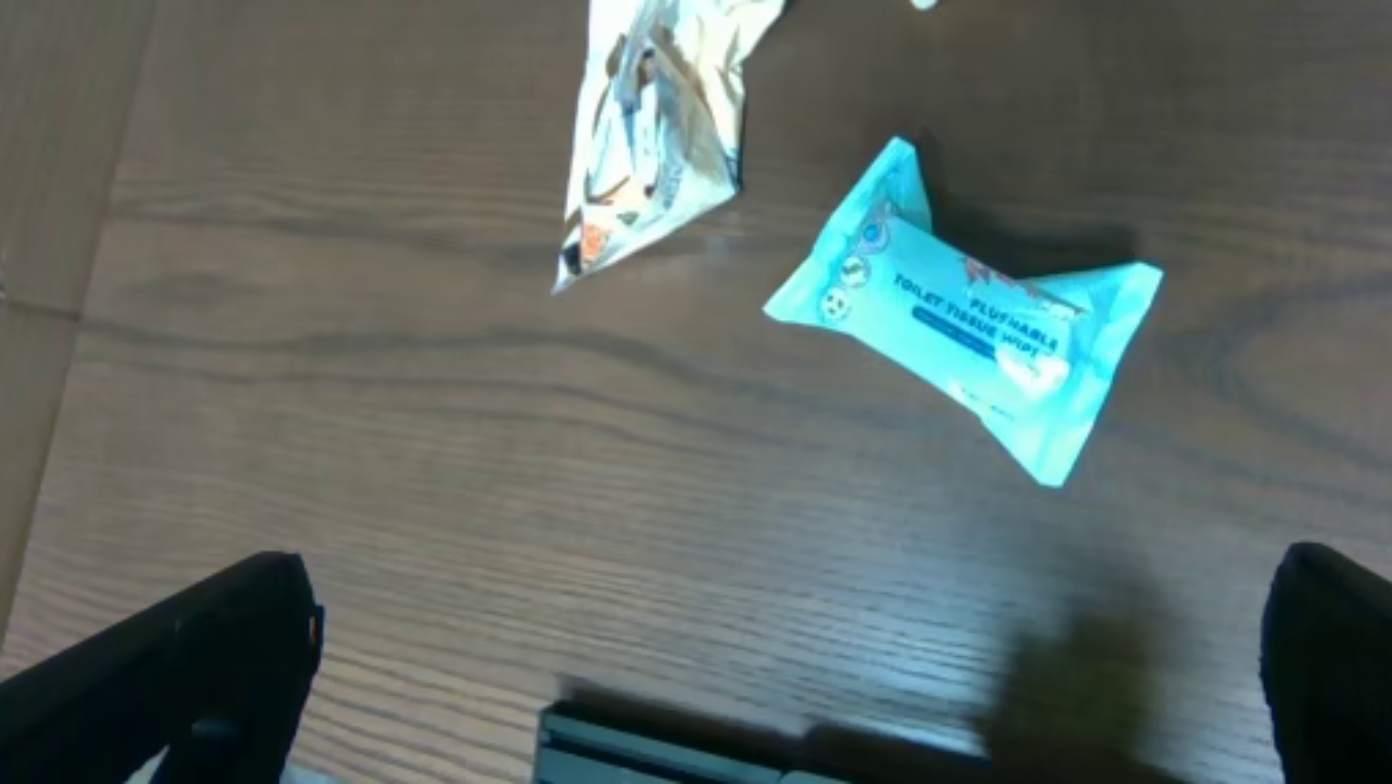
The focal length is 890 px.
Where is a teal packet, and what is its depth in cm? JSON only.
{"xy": [1012, 344], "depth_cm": 30.8}
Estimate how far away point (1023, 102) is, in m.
0.364
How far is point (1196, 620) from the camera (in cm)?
31.3
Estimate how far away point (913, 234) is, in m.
0.326
